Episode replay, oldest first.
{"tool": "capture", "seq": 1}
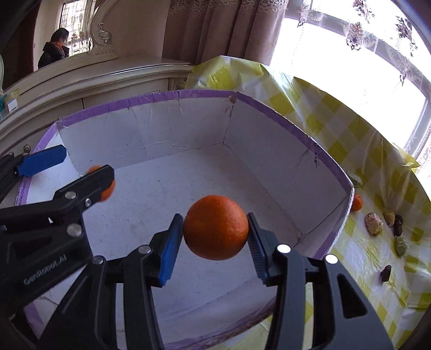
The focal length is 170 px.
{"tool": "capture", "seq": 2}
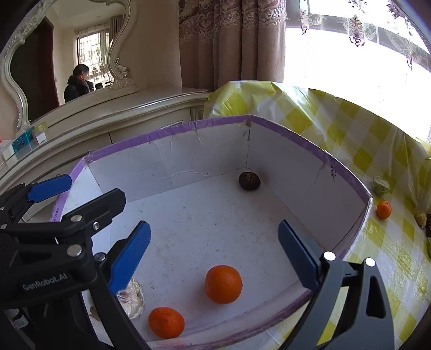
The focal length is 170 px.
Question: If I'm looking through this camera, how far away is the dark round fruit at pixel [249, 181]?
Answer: Approx. 29.5 cm.

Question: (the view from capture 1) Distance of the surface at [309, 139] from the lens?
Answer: Approx. 19.6 cm.

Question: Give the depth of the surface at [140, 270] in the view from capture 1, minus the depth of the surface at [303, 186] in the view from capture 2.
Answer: -16.6 cm.

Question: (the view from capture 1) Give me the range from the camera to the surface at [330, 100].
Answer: Approx. 37.3 cm.

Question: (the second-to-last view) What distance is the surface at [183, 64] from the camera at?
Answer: Approx. 44.0 cm.

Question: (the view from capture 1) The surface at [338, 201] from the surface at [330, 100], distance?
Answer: Approx. 39.3 cm.

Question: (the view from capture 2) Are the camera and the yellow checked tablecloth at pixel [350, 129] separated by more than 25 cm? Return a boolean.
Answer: True

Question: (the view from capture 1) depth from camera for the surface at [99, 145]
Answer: Approx. 20.7 cm.

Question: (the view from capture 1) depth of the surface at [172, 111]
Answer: Approx. 24.4 cm.

